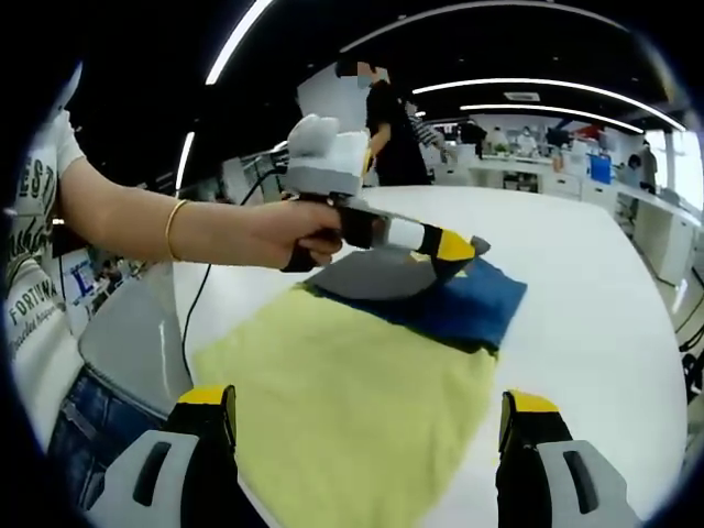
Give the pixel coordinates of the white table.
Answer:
[616, 286]

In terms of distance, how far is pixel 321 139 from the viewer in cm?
15.8

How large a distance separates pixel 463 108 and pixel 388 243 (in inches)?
263.56

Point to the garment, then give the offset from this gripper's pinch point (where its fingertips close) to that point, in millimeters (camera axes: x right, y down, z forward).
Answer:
(352,408), offset (-21, 58, 65)

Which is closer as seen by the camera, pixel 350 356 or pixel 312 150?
pixel 312 150

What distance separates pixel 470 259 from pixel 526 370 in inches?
4.95

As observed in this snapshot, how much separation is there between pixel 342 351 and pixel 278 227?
0.156m

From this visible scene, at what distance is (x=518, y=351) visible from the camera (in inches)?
7.85

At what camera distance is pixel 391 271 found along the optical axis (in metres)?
0.390

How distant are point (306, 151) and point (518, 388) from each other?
27.6 centimetres

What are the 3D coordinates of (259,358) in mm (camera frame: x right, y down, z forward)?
(-136, 96, 272)

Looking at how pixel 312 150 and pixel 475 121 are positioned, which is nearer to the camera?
pixel 312 150

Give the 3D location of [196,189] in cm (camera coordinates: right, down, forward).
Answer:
(-339.8, -192.6, 355.6)

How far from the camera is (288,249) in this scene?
0.624 feet

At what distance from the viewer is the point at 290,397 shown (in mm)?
212

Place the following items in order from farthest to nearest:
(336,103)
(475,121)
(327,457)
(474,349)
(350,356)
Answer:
(475,121) > (336,103) > (350,356) > (474,349) > (327,457)

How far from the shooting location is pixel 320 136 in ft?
0.515

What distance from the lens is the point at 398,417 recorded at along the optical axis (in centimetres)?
17.5

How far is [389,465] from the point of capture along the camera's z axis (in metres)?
0.138
